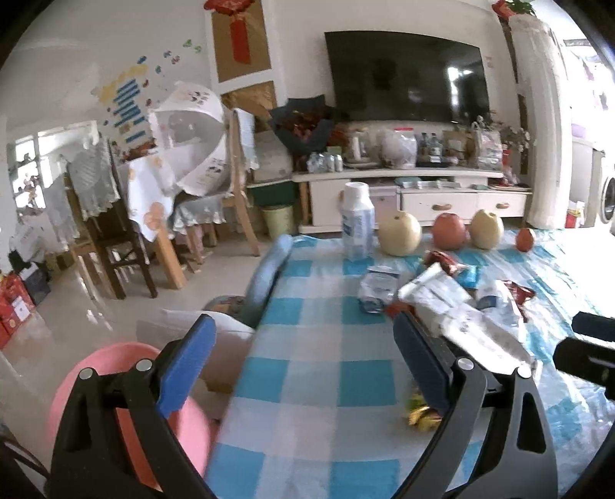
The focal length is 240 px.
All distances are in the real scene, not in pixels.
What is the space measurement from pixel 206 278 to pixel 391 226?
3.901 ft

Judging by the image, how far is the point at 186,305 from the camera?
3.589ft

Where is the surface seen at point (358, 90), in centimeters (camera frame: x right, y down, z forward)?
(35.4, -105.2, 125.8)

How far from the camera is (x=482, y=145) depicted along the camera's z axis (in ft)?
3.60

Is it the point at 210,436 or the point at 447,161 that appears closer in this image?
the point at 210,436

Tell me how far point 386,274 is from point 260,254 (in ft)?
4.01

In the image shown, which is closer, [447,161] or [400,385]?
[400,385]

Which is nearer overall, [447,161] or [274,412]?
[274,412]

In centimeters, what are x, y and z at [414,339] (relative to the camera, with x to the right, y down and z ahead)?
(4.6, 3.7, 8.6)

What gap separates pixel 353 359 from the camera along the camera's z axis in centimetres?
23.2

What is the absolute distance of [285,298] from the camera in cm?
34.7

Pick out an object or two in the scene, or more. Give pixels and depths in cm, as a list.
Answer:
- cream cabinet [423,192]: 127.4 cm
- black television [408,76]: 115.2 cm
- pink plastic bucket [122,357]: 20.0 cm

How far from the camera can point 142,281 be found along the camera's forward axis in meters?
1.37

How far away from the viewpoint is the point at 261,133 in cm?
142.9

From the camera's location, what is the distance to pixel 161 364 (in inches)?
2.63

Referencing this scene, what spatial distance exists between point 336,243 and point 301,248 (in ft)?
0.24

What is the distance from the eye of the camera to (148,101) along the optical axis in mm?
1435

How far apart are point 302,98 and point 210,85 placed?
2.406ft
